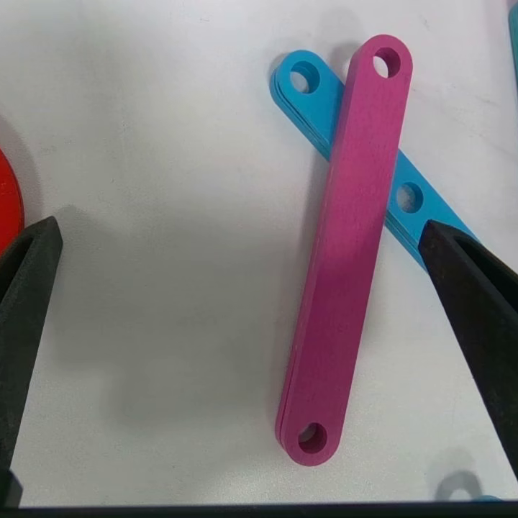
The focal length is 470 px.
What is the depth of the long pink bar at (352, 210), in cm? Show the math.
True span ≈ 13.1 cm
Edges: (301, 463), (388, 36)
Apparent span = √((388 - 301)² + (463 - 36)²) = 436 px
Distance from the camera = focal length × true span / apparent span = 470 × 13.1 / 436 = 14.1 cm
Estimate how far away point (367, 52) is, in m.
0.140
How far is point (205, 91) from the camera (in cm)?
14.1
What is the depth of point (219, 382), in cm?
13.7
